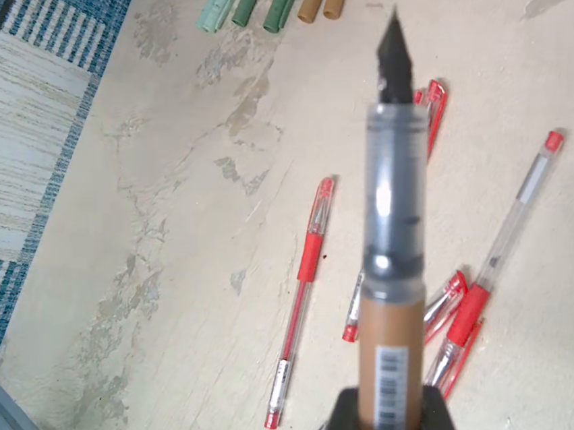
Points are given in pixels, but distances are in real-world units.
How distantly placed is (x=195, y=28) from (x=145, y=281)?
0.826ft

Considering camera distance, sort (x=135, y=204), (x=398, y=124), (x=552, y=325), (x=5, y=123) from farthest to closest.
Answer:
1. (x=5, y=123)
2. (x=135, y=204)
3. (x=552, y=325)
4. (x=398, y=124)

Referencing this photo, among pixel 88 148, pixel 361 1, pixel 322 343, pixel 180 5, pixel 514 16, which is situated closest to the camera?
pixel 514 16

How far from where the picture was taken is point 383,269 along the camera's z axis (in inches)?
3.14

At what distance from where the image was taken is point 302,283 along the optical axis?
0.311 metres

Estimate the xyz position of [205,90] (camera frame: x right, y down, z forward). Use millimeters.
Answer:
(-76, -116, 468)

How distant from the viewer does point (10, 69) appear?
65.4 centimetres

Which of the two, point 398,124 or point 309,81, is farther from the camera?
point 309,81

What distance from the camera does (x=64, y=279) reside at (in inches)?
22.25

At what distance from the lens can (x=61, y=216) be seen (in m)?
0.616

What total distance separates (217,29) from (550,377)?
42.2 cm

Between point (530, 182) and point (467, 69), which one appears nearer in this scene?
point (530, 182)

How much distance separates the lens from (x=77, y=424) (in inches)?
18.50

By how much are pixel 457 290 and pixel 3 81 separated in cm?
63.5

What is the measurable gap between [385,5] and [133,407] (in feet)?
1.170

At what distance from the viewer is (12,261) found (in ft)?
2.282

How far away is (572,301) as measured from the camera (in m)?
0.196

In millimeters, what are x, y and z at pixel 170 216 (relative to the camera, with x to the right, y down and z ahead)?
(-101, -2, 455)

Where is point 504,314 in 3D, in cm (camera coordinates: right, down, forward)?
(11.0, 4.7, 21.8)

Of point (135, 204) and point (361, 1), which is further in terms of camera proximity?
point (135, 204)

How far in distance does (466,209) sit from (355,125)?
106 mm

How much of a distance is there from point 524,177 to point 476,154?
0.107 feet

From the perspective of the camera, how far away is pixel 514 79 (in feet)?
0.779
